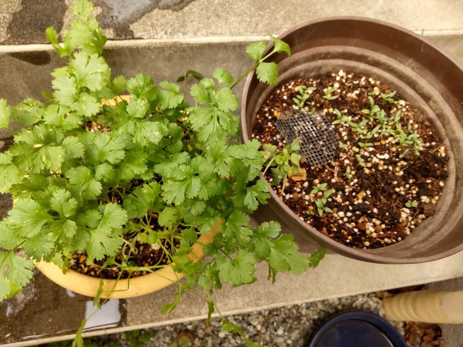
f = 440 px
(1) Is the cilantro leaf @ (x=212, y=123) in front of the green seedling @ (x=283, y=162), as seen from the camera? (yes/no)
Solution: Yes.
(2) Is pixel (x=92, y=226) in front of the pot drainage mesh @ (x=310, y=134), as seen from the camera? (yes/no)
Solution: Yes.
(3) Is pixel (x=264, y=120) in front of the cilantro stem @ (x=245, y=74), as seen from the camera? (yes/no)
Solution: No.
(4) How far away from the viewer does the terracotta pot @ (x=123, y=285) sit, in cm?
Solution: Roughly 52.0 cm.
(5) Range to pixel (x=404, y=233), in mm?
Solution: Roughly 543 mm.
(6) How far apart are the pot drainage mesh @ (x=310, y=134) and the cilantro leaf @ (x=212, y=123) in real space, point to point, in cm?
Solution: Roughly 16.9 cm.
